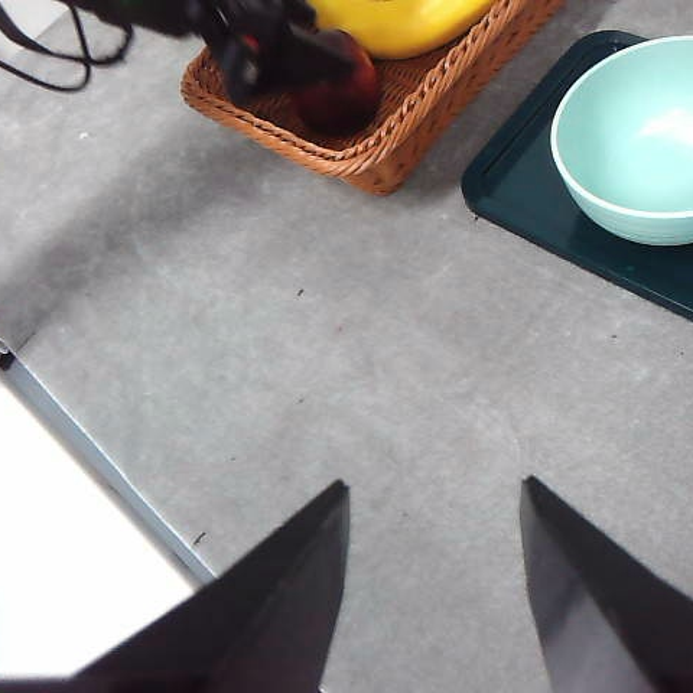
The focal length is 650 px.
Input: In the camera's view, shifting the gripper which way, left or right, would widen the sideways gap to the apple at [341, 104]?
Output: right
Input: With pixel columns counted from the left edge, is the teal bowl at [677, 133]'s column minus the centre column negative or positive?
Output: positive
